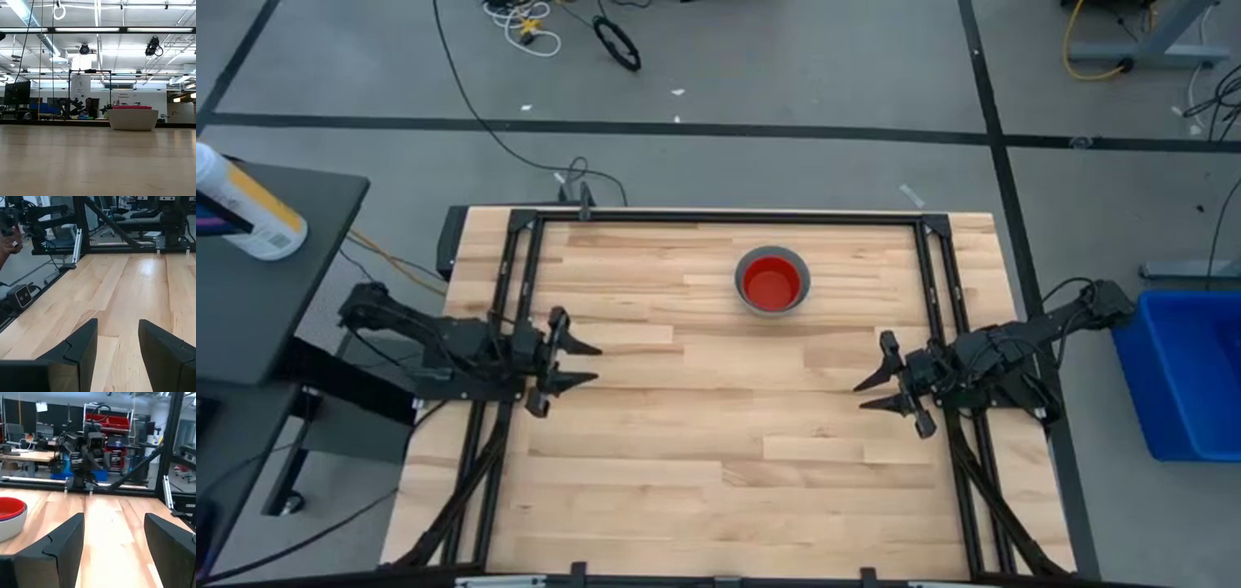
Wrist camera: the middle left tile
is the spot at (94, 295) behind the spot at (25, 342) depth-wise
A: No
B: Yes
B
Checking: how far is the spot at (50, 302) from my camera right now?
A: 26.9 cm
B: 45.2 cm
B
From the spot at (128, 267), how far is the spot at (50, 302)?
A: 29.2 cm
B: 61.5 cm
A
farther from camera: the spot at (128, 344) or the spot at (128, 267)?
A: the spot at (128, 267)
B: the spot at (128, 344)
A
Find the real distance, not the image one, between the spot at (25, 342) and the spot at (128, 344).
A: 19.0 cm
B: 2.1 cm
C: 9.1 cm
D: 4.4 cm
A
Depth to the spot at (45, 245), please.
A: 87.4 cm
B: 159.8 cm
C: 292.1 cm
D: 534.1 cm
A
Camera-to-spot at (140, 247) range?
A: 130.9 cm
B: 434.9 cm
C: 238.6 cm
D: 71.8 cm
D
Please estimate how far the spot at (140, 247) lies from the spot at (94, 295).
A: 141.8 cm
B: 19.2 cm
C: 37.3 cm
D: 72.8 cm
C
